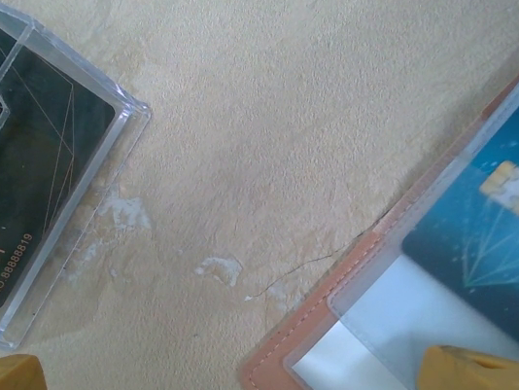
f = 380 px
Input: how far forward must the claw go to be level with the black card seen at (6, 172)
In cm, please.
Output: Looks like 5.0 centimetres.
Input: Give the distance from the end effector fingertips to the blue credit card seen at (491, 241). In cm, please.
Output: Around 7.1 centimetres to the blue credit card seen at (491, 241).
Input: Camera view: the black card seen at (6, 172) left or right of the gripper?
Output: Left!
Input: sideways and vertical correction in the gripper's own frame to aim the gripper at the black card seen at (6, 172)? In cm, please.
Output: To line the gripper up with the black card seen at (6, 172) in its own frame, it should move 7.4 centimetres to the left and 3.4 centimetres up.
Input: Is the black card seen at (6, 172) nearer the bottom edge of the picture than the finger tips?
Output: No.
